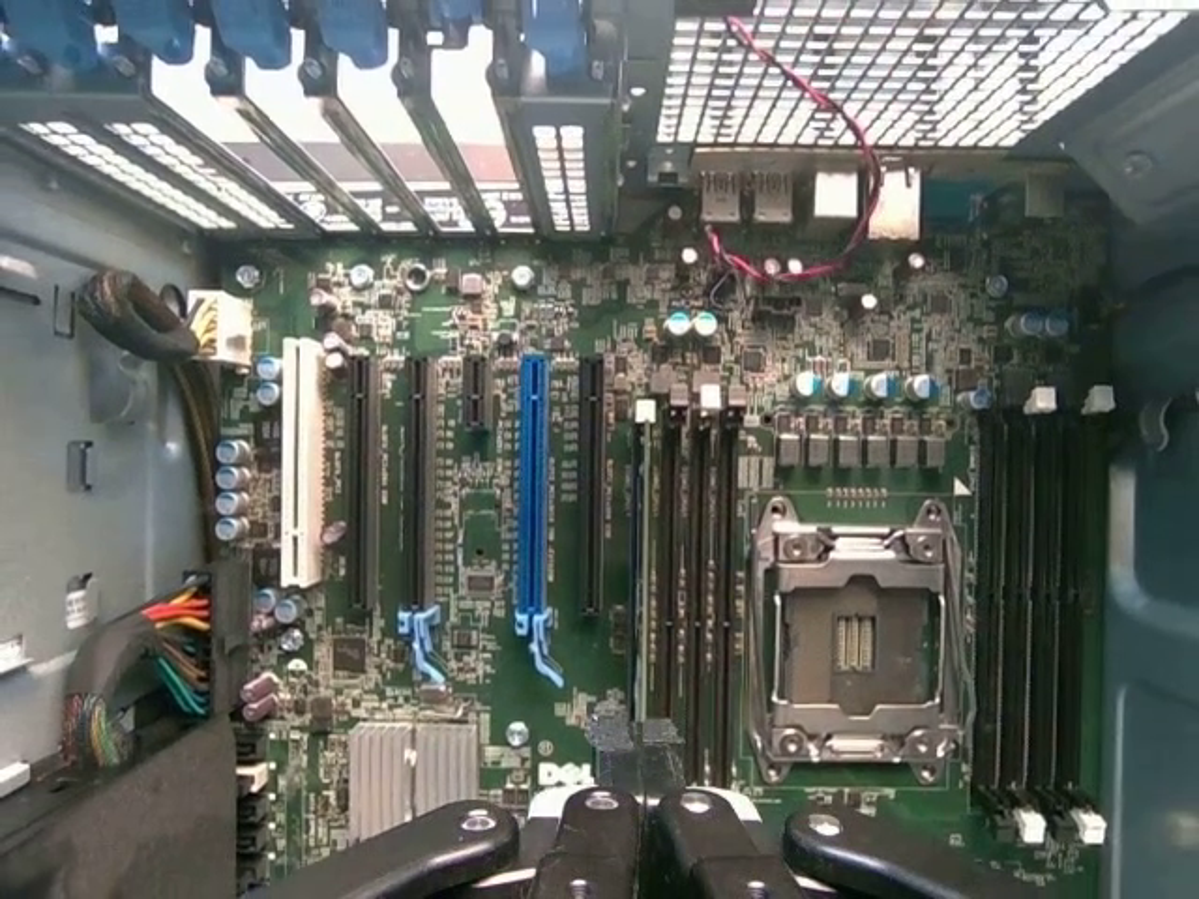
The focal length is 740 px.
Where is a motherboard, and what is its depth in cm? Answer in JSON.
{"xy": [559, 495], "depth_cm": 27.0}
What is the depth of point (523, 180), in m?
0.208
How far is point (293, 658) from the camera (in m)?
0.271
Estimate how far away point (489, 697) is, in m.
0.271
